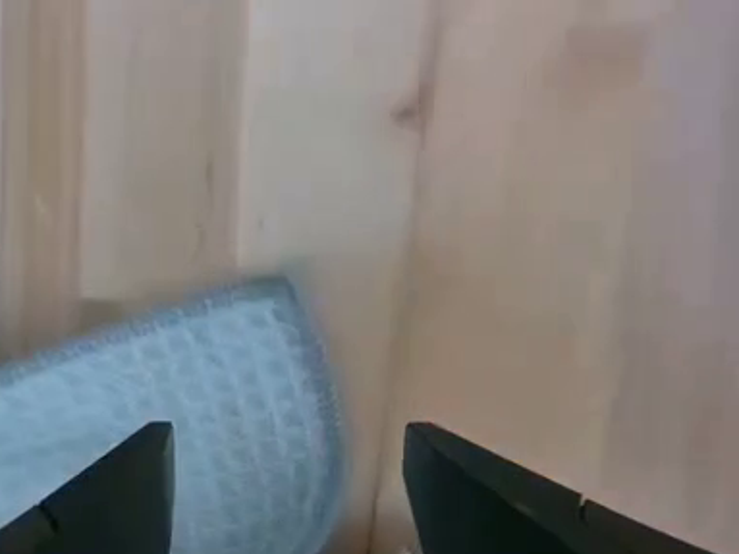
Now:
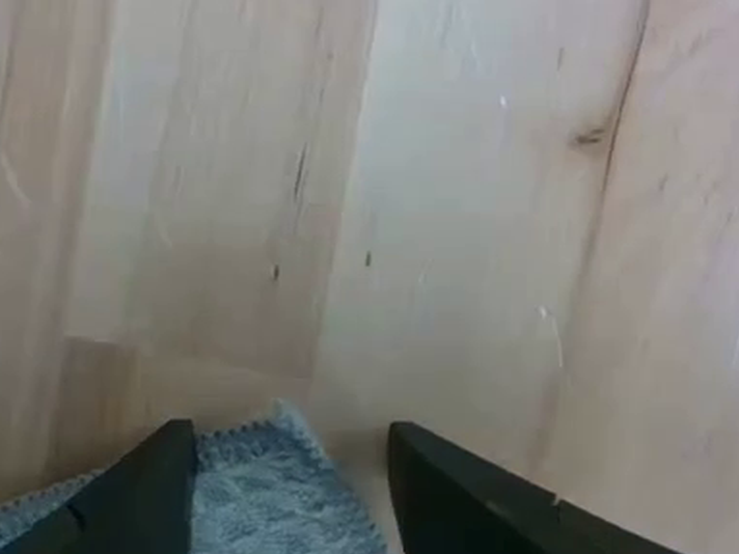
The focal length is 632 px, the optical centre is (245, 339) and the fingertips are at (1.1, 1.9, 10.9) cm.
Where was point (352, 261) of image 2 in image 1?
[249, 225]
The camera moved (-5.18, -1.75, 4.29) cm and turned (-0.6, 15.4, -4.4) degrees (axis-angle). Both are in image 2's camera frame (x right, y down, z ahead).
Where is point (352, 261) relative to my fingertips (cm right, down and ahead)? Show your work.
In image 1: (249, 225)
Lens distortion: small
With the camera's turn undone = (249, 225) rotated by (0.6, -15.4, 4.4) degrees = (85, 208)
Shift in x = 85 − 352 = -267 px
Pixels from centre = 85 − 245 = -160 px
Depth = (focal length × move right − pixels from centre × move ahead) ÷ shift = (632 × (-5.18) − (-160) × 4.29) ÷ (-267) = (-3273.76 − (-686.4)) ÷ (-267) = -2587.36 ÷ (-267) = 9.7 cm
Right of the camera = (x − centre x) × depth ÷ focal length = (352 − 245) × 9.7 ÷ 632 = 1.6 cm
Down from the camera = (y − centre y) × depth ÷ focal length = (261 − 339) × 9.7 ÷ 632 = -1.2 cm
From the fingertips = (right, down, depth) − fingertips = (1.6, -1.2, 9.7) − (1.1, 1.9, 10.9) = (0.5, -3.1, -1.2) cm
Would the fingertips close on that exact spot? no
